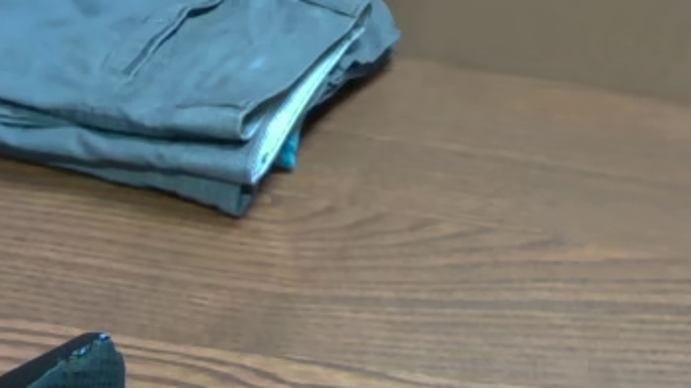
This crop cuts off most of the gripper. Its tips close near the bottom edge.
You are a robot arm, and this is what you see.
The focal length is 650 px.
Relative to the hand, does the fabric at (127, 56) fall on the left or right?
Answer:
left
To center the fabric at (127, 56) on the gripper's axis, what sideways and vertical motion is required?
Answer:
19.0 cm to the left; 5.4 cm down
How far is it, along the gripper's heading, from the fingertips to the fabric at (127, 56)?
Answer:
31.1 cm
